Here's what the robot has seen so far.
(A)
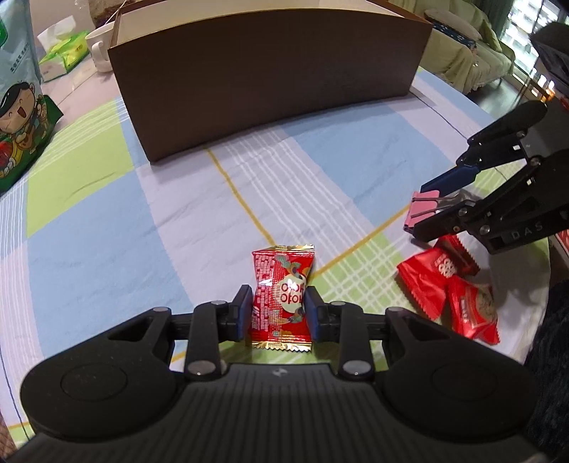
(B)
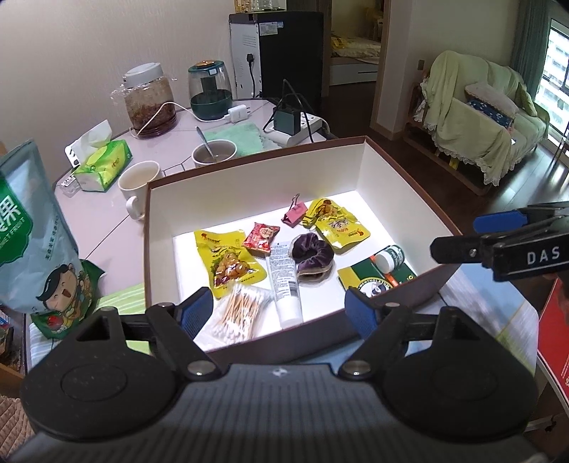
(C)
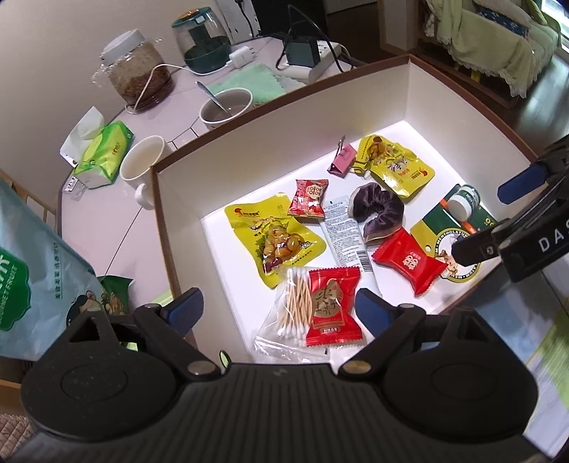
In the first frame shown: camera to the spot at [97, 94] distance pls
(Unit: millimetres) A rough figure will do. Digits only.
302

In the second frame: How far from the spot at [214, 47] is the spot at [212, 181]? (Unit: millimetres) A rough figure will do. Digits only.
971

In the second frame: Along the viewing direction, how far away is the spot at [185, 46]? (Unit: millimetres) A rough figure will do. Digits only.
896

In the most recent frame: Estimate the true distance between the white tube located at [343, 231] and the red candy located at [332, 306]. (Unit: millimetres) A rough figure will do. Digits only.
89

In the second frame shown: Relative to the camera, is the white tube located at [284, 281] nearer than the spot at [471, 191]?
yes

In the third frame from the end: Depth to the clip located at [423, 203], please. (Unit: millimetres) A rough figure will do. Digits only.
192

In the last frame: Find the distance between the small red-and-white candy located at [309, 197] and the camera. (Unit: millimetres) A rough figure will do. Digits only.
299

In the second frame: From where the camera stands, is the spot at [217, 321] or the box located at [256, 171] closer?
spot at [217, 321]

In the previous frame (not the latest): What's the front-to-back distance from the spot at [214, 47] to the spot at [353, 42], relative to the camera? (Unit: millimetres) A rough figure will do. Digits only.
1954

